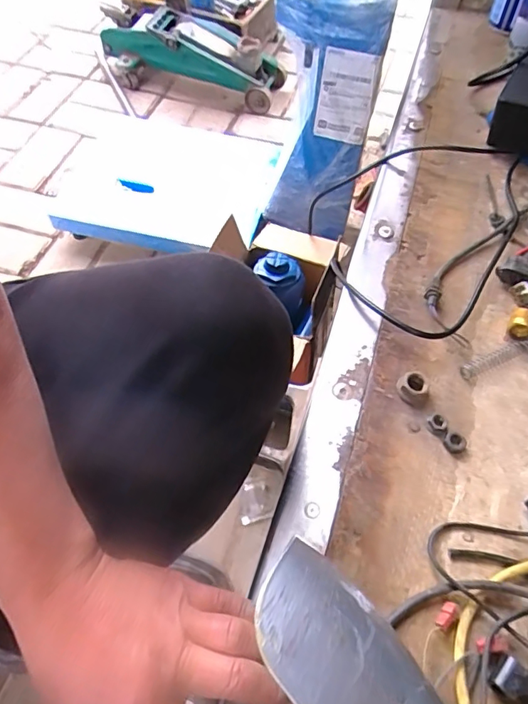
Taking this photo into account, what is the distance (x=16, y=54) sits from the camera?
1.26 metres

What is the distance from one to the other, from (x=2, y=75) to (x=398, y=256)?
3.889 feet

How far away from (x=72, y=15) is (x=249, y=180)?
0.81 m

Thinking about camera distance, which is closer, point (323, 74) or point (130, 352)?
point (130, 352)

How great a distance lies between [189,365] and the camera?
309 mm

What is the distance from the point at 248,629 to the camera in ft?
0.94

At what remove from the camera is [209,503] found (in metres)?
0.39

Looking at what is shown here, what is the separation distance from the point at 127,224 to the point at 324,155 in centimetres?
38.5

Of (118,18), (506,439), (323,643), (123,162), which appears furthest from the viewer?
(118,18)

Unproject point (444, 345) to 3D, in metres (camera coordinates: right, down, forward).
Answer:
(0.160, -0.006, 0.432)

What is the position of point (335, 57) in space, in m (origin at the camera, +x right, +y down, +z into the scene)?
(0.090, -0.374, 0.611)

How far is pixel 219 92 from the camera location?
45.14 inches

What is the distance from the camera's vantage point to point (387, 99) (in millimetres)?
1135

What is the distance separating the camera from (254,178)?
36.32 inches

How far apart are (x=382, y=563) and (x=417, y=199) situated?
1.227 ft

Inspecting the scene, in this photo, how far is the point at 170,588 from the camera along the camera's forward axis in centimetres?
30.5

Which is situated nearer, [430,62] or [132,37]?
[430,62]

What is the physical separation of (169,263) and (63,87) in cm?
108.9

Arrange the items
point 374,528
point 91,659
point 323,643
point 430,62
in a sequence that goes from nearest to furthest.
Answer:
point 323,643
point 91,659
point 374,528
point 430,62

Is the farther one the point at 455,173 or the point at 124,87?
the point at 124,87

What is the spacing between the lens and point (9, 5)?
1.29m

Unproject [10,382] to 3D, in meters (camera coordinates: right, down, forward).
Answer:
(-0.142, 0.017, 0.281)

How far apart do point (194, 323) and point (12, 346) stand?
0.351 ft
